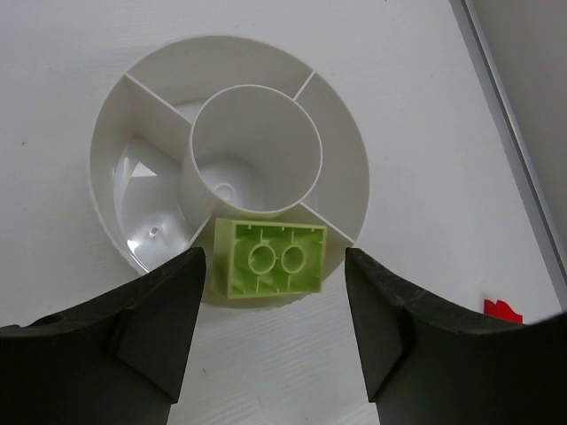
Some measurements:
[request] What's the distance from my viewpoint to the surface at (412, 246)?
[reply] 318 millimetres
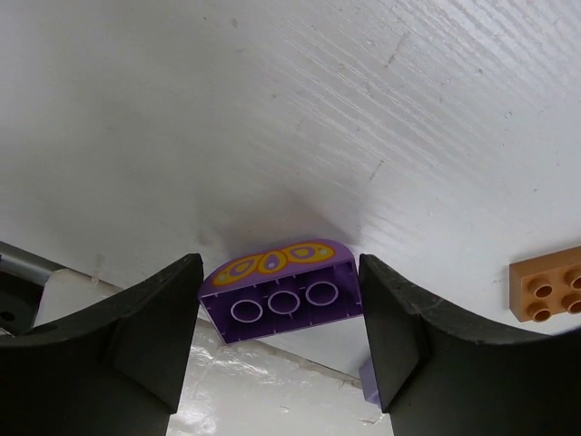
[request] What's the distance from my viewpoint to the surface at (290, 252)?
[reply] 147 millimetres
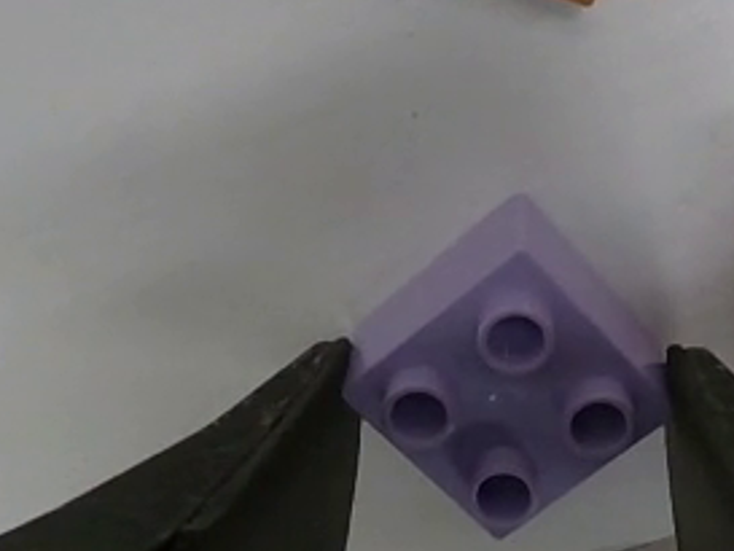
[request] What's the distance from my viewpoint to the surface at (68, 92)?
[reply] 145 millimetres
